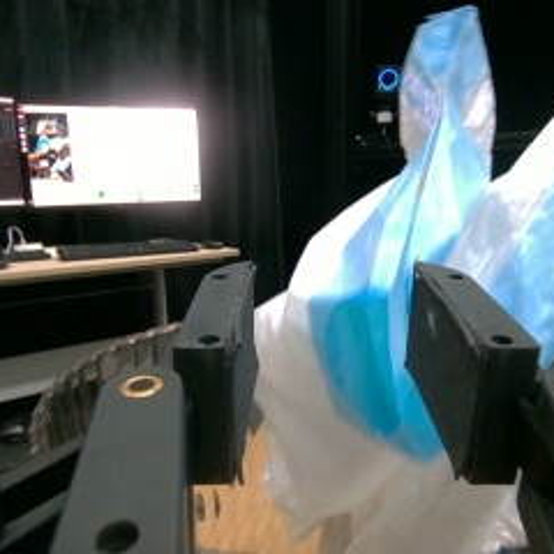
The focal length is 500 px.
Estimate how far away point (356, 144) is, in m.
1.486
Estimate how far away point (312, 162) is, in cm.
150.6
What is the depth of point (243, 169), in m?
2.341
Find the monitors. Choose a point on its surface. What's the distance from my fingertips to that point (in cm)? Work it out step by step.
Where the fingertips would meet: at (331, 307), depth ~ 11.2 cm
Monitors: at (107, 155), depth ~ 172.1 cm
Forward = object depth - fingertip depth = 172.1 - 11.2 = 160.9 cm
Right of the fingertips ~ -61.8 cm
Down from the fingertips ~ -42.8 cm
Distance = sqrt(forward**2 + right**2 + down**2) = sqrt(160.9**2 + (-61.8)**2 + (-42.8)**2) = 177.6 cm
